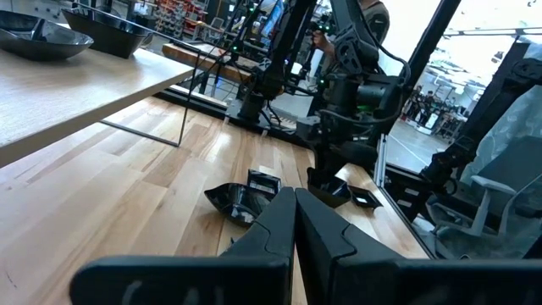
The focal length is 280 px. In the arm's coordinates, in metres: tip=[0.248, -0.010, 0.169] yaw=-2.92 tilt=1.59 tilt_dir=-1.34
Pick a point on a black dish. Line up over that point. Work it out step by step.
Black dish: at (119, 36)
Where the gripper would land: below the image
Offset right in the image ~ -0.218 m
Offset up in the image ~ 0.265 m
Image right, in the arm's axes = (cos(yaw), sin(yaw)) = (cos(-2.92), sin(-2.92)) = (-0.976, -0.220)
Image up, in the arm's axes = (-sin(yaw), cos(yaw)) = (0.220, -0.976)
Move = offset right * image right + offset up * image up = -0.218 * (-0.976, -0.220) + 0.265 * (0.220, -0.976) = (0.271, -0.211) m
New position = tip + move = (0.248, -0.010) + (0.271, -0.211) = (0.519, -0.221) m
Length of the move = sqrt(0.271**2 + (-0.211)**2) = 0.343 m
Lined up before the move (within 0.02 m)? 0.343 >= 0.02, so no
